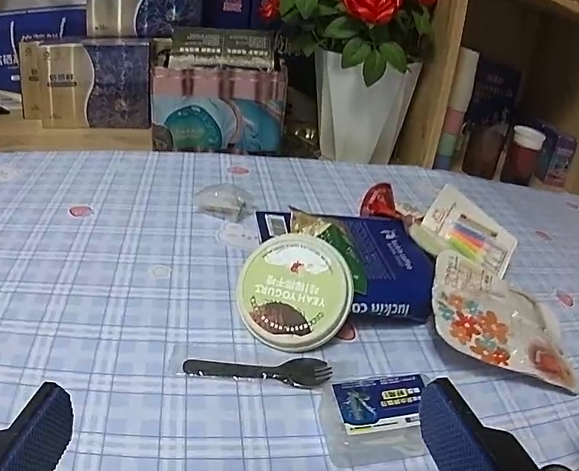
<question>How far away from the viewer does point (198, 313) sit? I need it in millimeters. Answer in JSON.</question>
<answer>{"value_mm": 361}</answer>
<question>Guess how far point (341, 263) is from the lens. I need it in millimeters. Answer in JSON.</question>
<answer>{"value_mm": 341}</answer>
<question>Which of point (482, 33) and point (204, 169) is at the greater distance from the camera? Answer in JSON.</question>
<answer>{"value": "point (482, 33)"}</answer>
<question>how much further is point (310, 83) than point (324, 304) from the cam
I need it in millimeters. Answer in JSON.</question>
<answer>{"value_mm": 556}</answer>
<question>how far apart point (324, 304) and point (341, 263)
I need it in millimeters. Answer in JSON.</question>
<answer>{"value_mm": 34}</answer>
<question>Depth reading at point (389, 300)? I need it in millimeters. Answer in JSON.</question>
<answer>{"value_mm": 352}</answer>
